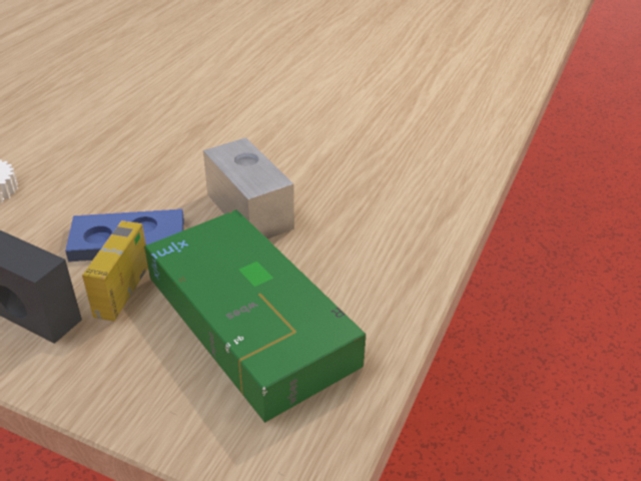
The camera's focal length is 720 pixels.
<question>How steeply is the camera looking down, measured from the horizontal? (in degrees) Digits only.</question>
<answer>39</answer>
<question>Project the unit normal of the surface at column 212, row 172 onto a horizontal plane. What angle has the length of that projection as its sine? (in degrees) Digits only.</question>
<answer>90</answer>
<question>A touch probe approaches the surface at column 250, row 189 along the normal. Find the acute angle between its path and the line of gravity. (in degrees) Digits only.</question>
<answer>0</answer>
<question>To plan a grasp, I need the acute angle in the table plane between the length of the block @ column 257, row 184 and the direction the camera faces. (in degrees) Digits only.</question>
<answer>33</answer>
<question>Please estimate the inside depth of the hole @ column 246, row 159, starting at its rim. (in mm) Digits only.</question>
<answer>4</answer>
